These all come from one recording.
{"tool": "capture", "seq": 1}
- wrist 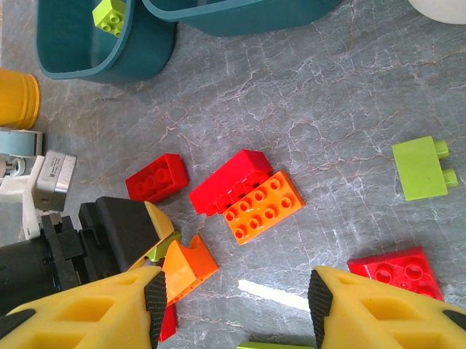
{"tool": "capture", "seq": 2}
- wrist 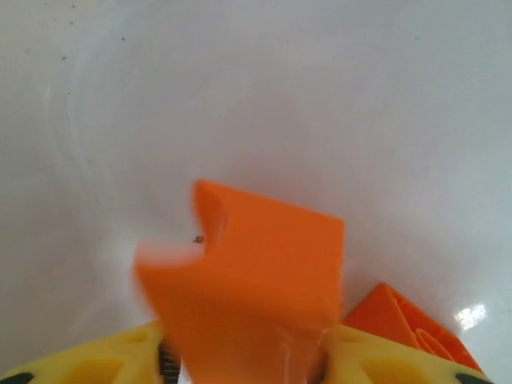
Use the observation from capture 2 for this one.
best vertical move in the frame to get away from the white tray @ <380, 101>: down
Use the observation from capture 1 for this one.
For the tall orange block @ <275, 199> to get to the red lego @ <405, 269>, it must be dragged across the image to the right.
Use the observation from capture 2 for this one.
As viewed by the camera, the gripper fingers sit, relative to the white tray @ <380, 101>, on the left.
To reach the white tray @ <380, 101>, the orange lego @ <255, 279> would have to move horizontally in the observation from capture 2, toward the right.
